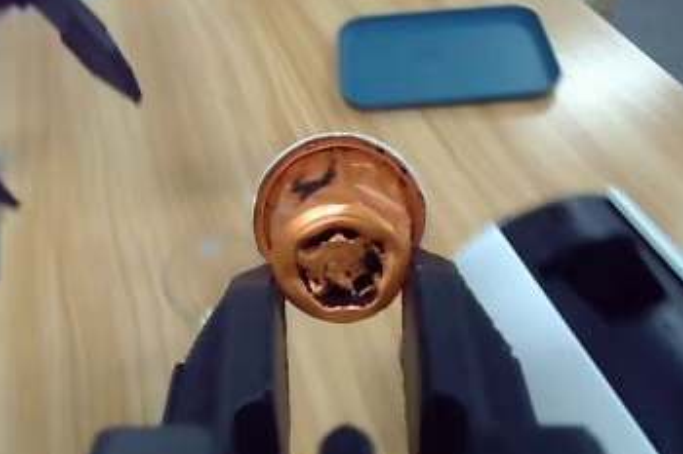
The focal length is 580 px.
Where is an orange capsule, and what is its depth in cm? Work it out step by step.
Position in the image: (340, 227)
Edges: (339, 135), (339, 322)
Span in pixels = 322 - 135 = 187 px
Physical span ≈ 3.6 cm
Depth = focal length * physical span / span in pixels = 580 * 3.6 / 187 = 11.2 cm
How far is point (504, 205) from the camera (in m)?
0.538
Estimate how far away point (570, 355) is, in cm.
20.1
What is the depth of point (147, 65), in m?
0.707
